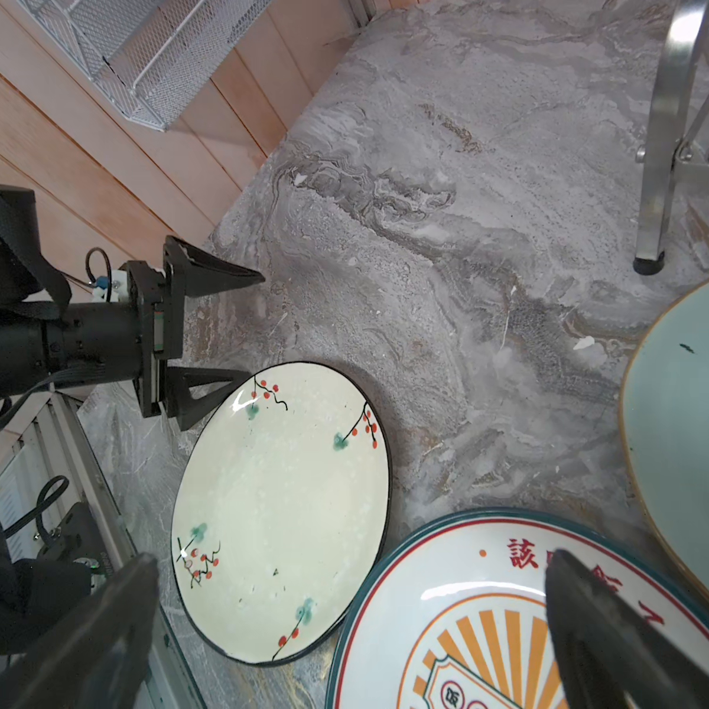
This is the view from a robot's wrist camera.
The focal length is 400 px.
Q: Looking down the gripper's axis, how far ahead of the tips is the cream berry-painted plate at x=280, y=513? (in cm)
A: About 16.1 cm.
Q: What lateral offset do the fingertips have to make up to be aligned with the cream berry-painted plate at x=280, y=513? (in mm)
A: Left 60 mm.
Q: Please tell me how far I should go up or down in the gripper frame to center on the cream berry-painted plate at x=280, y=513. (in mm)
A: Down 157 mm.
